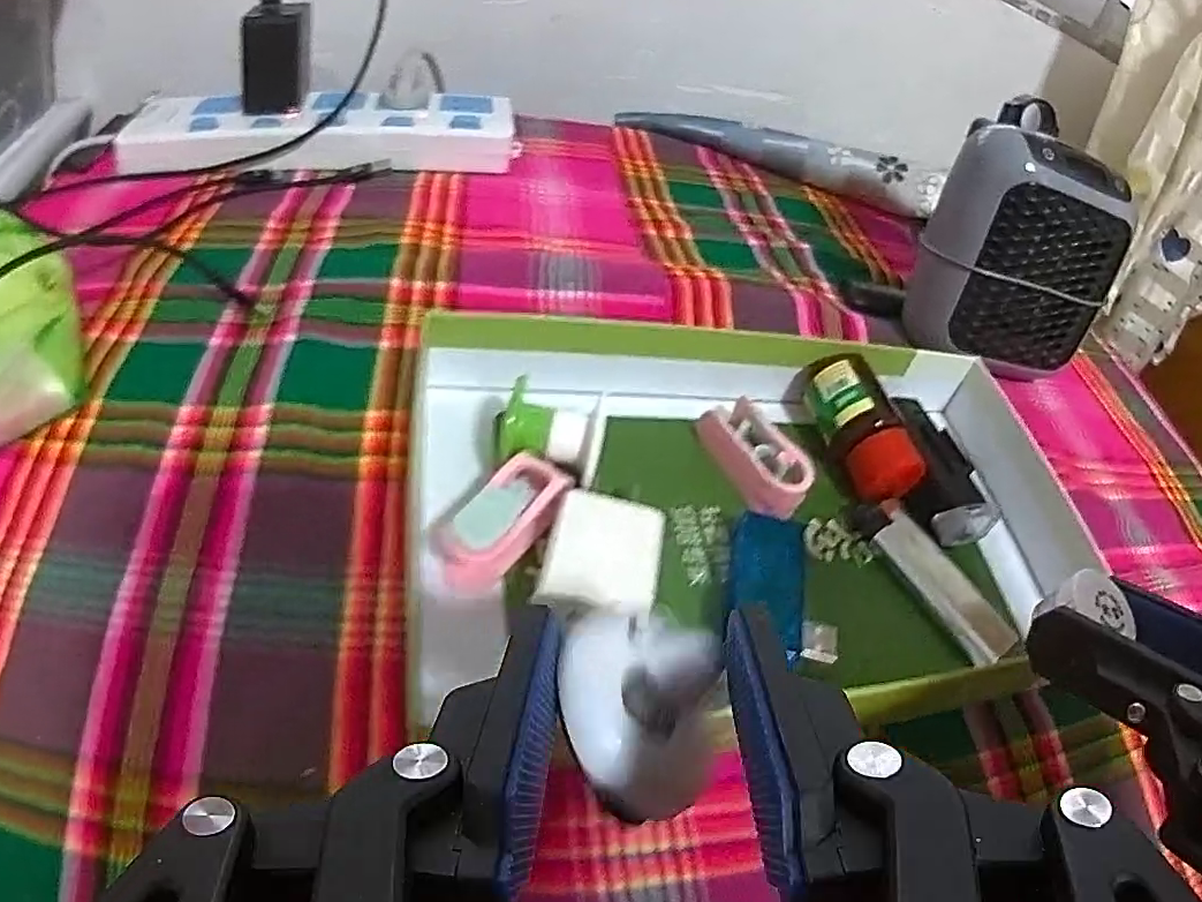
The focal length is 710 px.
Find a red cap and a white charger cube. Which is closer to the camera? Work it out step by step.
Red cap: at (885, 466), depth ≈ 24.9 cm
White charger cube: at (604, 550), depth ≈ 19.9 cm
Compare the depths: 19.9 < 24.9
Answer: white charger cube
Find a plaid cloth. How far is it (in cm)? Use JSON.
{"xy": [150, 607], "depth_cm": 17.1}
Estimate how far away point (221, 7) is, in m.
0.428
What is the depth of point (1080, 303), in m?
0.318
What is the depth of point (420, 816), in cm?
7.0
